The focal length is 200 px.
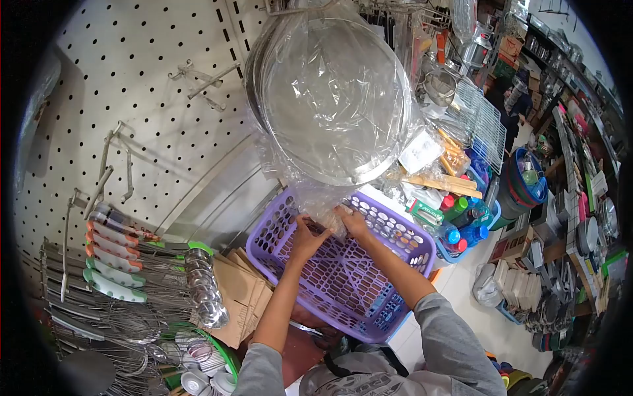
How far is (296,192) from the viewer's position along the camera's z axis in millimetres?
298

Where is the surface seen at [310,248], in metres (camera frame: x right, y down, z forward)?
(-0.035, 0.121, 0.489)

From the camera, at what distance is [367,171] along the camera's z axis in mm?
349

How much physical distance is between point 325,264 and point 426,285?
0.32 meters

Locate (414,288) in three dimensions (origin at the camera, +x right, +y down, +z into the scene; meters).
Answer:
(0.186, 0.184, 0.361)

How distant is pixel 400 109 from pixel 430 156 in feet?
1.18

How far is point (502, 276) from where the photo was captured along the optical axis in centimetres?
95.8

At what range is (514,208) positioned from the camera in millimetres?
826

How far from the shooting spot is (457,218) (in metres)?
0.70

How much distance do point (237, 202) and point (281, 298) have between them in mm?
280

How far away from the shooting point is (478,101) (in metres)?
0.76

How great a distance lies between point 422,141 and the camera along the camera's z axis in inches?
26.73

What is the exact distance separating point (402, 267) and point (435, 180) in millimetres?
372

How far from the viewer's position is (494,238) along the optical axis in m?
1.32

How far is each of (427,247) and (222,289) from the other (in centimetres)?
53.5

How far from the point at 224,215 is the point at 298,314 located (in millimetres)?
357

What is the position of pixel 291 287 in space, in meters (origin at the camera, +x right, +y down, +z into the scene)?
(-0.075, 0.196, 0.420)

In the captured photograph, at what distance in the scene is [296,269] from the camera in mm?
448
